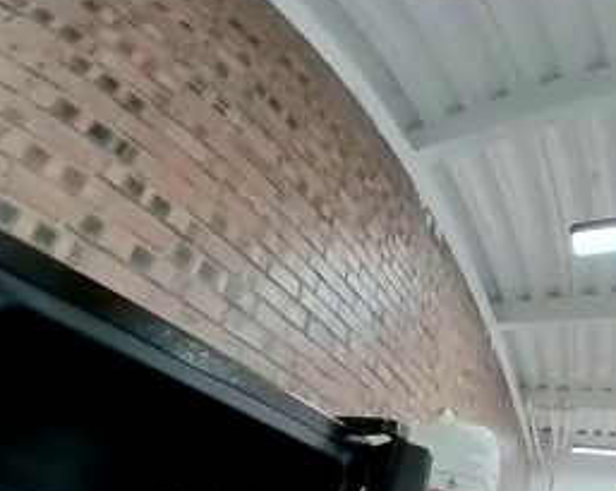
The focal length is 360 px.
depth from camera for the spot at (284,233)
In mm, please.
The camera is 991 millimeters from the spot at (284,233).
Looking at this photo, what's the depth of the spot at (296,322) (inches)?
Its depth is about 36.8 inches.
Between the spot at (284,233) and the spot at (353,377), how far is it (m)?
roughly 0.488 meters
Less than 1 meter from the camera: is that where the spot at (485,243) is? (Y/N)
N
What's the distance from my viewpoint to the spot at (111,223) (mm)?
Approximately 603 millimeters.
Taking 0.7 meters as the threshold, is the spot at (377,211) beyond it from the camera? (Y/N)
Y
